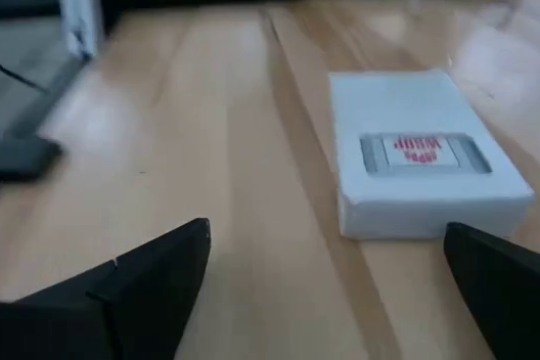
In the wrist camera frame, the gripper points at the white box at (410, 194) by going up.
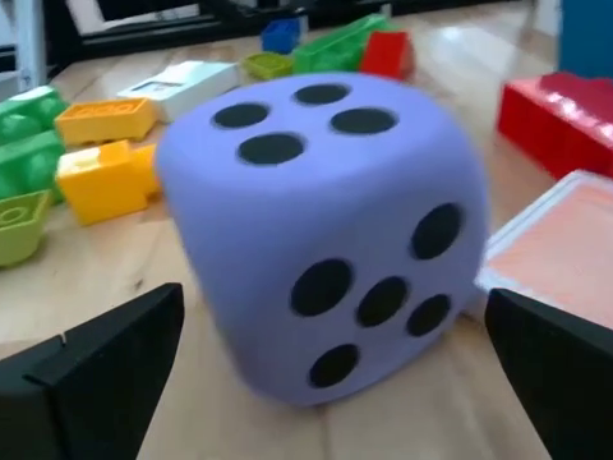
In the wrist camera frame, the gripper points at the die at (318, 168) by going up.
